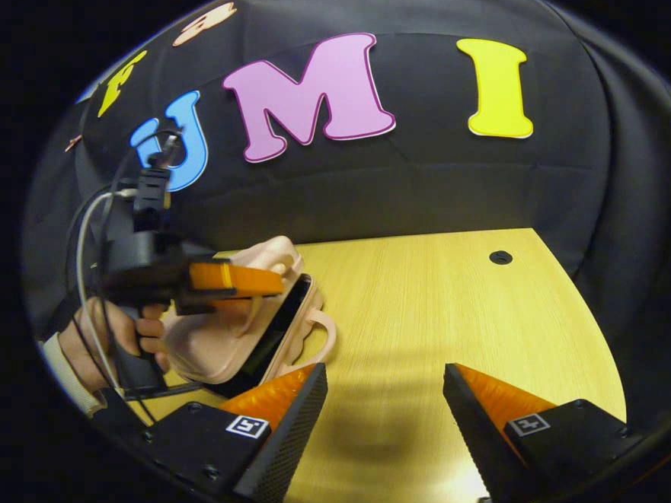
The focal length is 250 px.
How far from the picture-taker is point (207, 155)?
1.783 ft

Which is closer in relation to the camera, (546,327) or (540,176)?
(546,327)

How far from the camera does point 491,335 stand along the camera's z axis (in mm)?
313

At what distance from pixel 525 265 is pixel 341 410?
49.4cm

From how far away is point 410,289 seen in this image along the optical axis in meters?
0.473

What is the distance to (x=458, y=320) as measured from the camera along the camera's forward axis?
365 millimetres

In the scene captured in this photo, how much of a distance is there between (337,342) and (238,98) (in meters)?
0.633

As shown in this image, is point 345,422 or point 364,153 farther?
point 364,153

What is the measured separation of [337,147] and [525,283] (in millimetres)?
518

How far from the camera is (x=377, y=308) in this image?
0.454 m

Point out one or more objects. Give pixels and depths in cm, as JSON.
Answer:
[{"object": "counter", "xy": [423, 317], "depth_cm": 39.7}]

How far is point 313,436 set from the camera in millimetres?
250

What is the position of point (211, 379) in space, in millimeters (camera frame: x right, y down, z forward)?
(-158, 166, 227)

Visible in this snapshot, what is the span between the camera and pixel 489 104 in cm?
35.1

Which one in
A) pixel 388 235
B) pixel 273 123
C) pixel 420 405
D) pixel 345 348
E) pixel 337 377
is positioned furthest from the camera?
pixel 388 235

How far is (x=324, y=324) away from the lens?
0.391 m

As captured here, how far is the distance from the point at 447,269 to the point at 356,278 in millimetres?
207

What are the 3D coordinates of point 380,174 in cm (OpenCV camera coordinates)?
(9.7, -20.1, 52.7)
